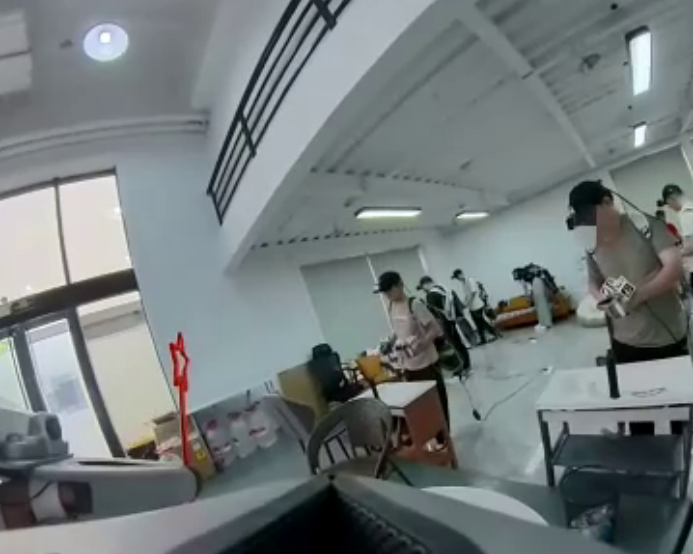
How far back from the lens is the spot at pixel [296, 110] in cm? A rough figure will do. Spell it out. -> two hundred fourteen centimetres
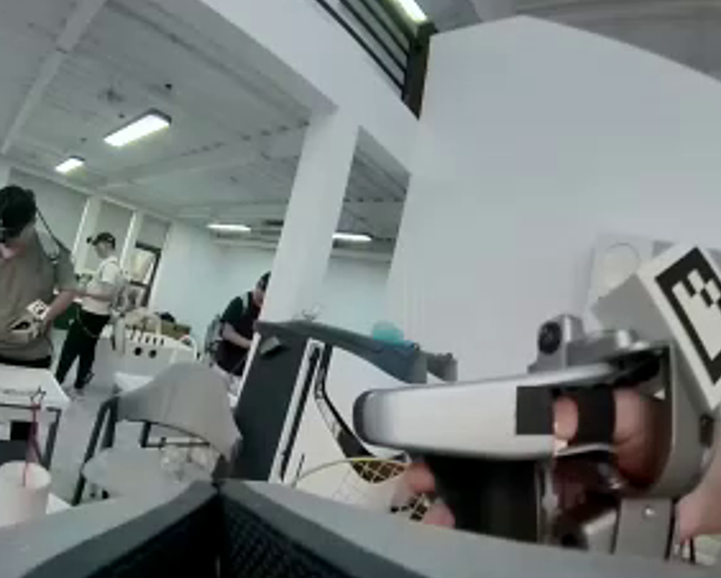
How far back from the lens is the spot at pixel [369, 98] in cm? A rough figure will do. Spell it out. -> two hundred fifty-four centimetres
